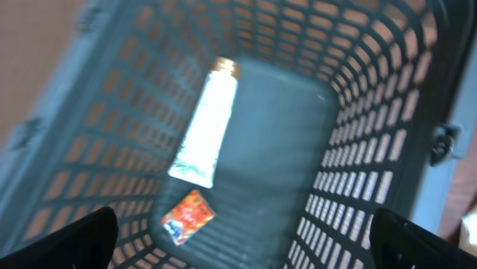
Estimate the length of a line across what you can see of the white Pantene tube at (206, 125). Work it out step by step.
Real size ≈ 21.3 cm
Edge pixels: (189, 182), (227, 59)
Size in pixels = √((227 − 189)² + (182 − 59)²) = 129 px
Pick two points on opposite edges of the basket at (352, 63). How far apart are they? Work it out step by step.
Real size ≈ 30.2 cm
Edge pixels: (14, 134), (434, 134)
Size in pixels = 434 − 14 = 420 px
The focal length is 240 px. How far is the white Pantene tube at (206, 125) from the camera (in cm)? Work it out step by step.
Distance = focal length × real size / size in pixels = 240 × 21.3 / 129 = 39.6 cm
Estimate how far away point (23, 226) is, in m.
0.20
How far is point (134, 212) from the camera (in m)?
0.36
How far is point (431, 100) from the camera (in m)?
0.17
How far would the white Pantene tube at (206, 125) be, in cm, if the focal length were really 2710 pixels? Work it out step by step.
Distance = focal length × real size / size in pixels = 2710 × 21.3 / 129 = 447.5 cm
